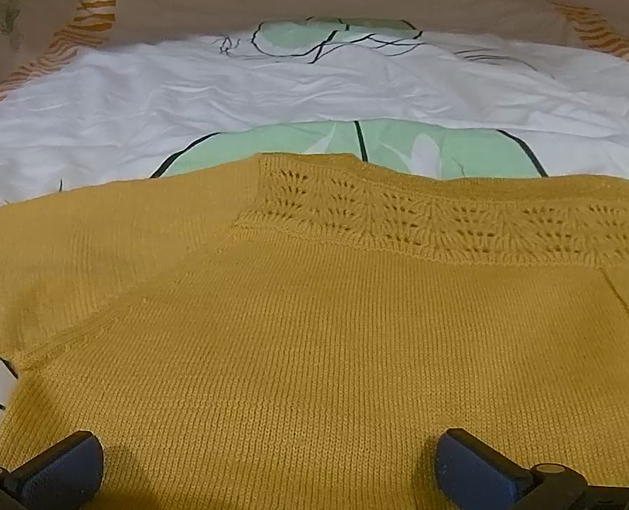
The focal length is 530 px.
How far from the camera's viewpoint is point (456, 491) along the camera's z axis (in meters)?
0.104

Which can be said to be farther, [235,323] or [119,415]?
[235,323]

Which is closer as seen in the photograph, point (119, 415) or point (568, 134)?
point (119, 415)

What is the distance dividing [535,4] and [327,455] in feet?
2.787

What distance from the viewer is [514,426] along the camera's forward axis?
0.123 m

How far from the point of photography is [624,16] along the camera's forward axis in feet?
2.460

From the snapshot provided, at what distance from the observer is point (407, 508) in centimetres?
10.8

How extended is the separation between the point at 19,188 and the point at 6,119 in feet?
0.594

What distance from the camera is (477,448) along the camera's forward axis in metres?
0.105

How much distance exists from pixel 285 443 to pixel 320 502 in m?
0.019

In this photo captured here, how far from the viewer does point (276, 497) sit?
0.109 m

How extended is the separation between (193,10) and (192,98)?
0.482 meters

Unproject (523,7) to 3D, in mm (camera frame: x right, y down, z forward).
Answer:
(334, -400, 724)

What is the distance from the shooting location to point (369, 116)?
0.343 m

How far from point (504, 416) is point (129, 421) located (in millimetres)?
99

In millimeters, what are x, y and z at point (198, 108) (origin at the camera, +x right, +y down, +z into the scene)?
(-82, -108, 367)

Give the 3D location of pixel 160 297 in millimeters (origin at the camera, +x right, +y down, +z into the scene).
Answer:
(-53, 14, 177)

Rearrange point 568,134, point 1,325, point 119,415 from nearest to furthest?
1. point 119,415
2. point 1,325
3. point 568,134

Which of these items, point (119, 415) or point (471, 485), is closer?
point (471, 485)

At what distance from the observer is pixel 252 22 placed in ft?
2.370

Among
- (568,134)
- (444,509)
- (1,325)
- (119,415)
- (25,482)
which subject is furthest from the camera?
(568,134)

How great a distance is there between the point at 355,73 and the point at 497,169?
0.237 meters

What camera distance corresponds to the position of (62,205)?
241 mm
